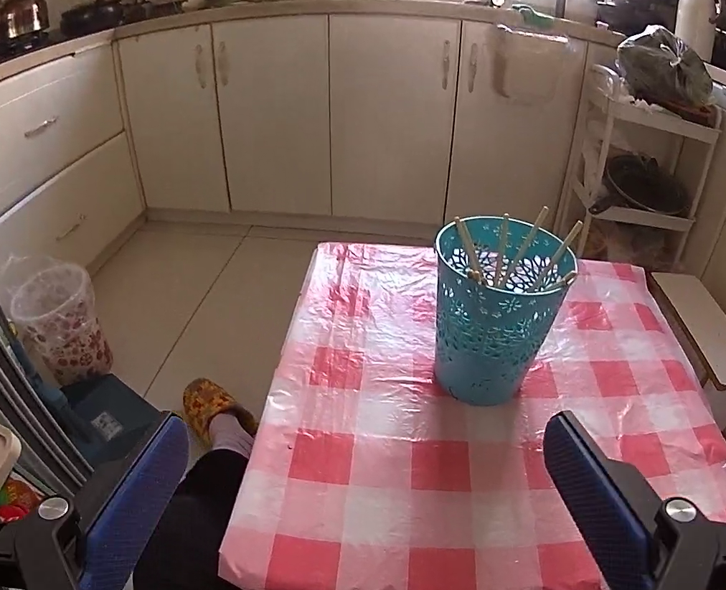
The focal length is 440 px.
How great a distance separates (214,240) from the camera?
1495 mm

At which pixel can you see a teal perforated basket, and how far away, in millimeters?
(492, 328), 370 millimeters

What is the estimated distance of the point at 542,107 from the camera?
1128 millimetres

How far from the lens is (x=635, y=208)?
1021 millimetres

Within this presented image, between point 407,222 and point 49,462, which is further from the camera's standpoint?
point 407,222

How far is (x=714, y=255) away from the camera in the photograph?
3.068ft

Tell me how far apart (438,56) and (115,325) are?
1204mm

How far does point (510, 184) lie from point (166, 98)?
45.46 inches

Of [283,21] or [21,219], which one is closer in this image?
[21,219]

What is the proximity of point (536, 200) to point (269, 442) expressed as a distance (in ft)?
3.98

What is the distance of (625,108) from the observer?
858 millimetres

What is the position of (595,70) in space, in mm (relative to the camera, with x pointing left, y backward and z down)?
(-624, -956, -601)

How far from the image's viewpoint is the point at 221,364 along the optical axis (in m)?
1.06

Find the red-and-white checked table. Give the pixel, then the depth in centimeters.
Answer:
[481, 493], 36.1 centimeters

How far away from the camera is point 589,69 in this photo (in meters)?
1.01

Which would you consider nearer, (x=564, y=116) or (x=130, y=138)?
(x=564, y=116)

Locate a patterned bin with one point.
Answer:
(61,321)

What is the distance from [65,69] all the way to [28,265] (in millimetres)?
589

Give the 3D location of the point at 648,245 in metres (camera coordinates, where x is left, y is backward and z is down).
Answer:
(-0.857, -1.122, -0.148)

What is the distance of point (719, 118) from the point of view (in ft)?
2.70
